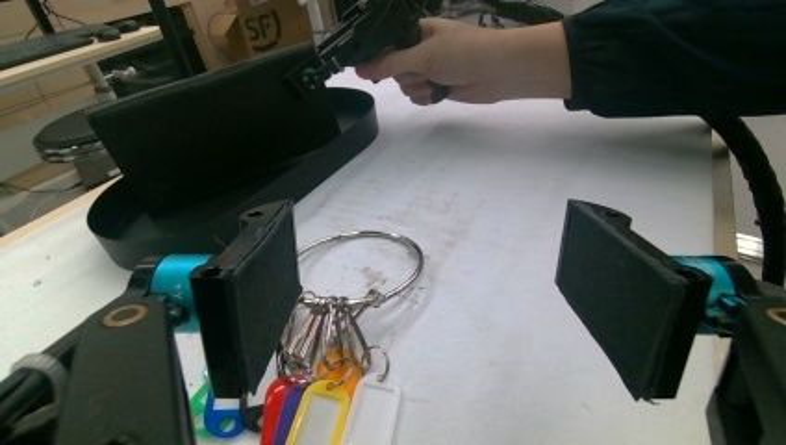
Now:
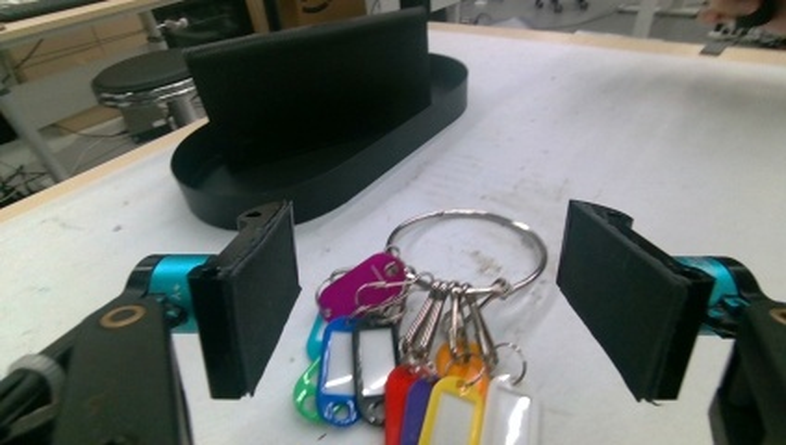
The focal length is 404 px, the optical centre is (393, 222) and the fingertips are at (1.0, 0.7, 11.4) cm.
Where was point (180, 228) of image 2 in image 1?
[100, 277]
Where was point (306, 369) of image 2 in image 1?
[199, 391]
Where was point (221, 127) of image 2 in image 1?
[136, 178]
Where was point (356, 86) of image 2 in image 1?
[263, 123]
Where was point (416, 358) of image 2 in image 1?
[296, 368]
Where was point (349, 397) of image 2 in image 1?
[235, 410]
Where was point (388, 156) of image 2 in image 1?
[300, 186]
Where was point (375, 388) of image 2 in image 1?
[258, 399]
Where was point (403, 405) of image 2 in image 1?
[278, 410]
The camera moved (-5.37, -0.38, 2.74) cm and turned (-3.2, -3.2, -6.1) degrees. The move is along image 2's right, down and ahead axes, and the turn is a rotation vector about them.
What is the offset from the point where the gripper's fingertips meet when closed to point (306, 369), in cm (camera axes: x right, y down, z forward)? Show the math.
Same point in image 1: (199, 391)
Lens distortion: small
With the camera's turn undone = (199, 391) rotated by (3.2, 3.2, 6.1) degrees = (215, 342)
Parallax in x = 215 - 306 = -91 px
Pixels from centre = 215 - 393 = -178 px
Depth = (focal length × move right - pixels from centre × move ahead) / parallax = (404 × (-5.37) - (-178) × 2.74) / (-91) = (-2169.48 - (-487.72)) / (-91) = -1681.76 / (-91) = 18.5 cm
Right of the camera = (x - centre x) × depth / focal length = (306 - 393) × 18.5 / 404 = -4.0 cm
Down from the camera = (y - centre y) × depth / focal length = (369 - 222) × 18.5 / 404 = 6.7 cm
Offset = (right, down, depth) - fingertips = (-4.0, 6.7, 18.5) - (1.0, 0.7, 11.4) = (-5.0, 6.0, 7.1) cm
Would closing now pinch that exact spot? no
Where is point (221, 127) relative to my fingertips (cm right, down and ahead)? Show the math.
Same point in image 1: (136, 178)
Lens distortion: small
With the camera's turn undone = (136, 178) rotated by (3.2, 3.2, 6.1) degrees = (171, 132)
Parallax in x = 171 - 221 = -50 px
Pixels from centre = 171 - 393 = -222 px
Depth = (focal length × move right - pixels from centre × move ahead) / parallax = (404 × (-5.37) - (-222) × 2.74) / (-50) = (-2169.48 - (-608.28)) / (-50) = -1561.2 / (-50) = 31.2 cm
Right of the camera = (x - centre x) × depth / focal length = (221 - 393) × 31.2 / 404 = -13.3 cm
Down from the camera = (y - centre y) × depth / focal length = (127 - 222) × 31.2 / 404 = -7.3 cm
Offset = (right, down, depth) - fingertips = (-13.3, -7.3, 31.2) - (1.0, 0.7, 11.4) = (-14.3, -8.0, 19.8) cm
Would closing now pinch that exact spot? no
